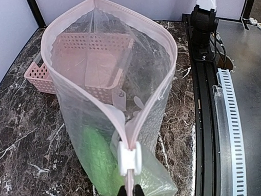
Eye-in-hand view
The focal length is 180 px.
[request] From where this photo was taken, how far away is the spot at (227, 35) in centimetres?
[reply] approx. 59.7 centimeters
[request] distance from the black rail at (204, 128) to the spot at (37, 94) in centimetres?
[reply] approx. 50.1 centimeters
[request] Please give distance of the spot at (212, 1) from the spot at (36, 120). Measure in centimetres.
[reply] approx. 61.1 centimeters
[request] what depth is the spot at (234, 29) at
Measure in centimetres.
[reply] approx. 61.7 centimeters
